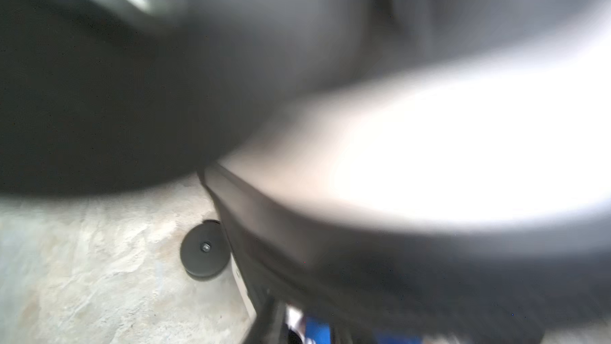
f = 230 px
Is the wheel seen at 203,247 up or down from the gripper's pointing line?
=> down
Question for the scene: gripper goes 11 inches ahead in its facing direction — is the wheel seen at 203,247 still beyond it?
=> no
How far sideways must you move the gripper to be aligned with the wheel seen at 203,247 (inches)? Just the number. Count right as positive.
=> -5.4
